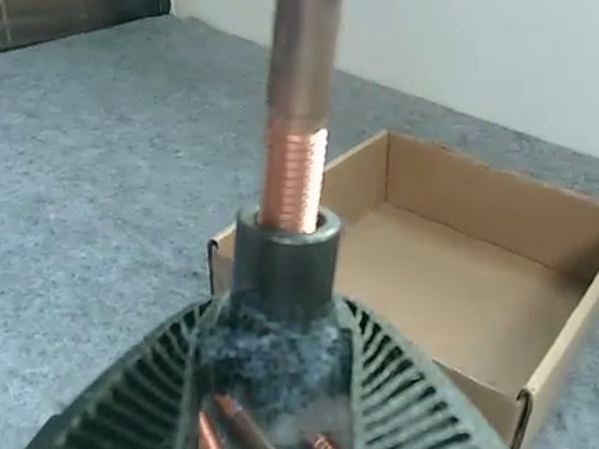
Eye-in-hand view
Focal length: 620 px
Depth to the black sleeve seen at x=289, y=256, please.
4.0 in
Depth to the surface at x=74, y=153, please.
18.3 in
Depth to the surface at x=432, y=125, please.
20.1 in
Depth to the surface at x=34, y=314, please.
12.7 in
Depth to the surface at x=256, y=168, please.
17.7 in
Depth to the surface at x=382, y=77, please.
22.7 in
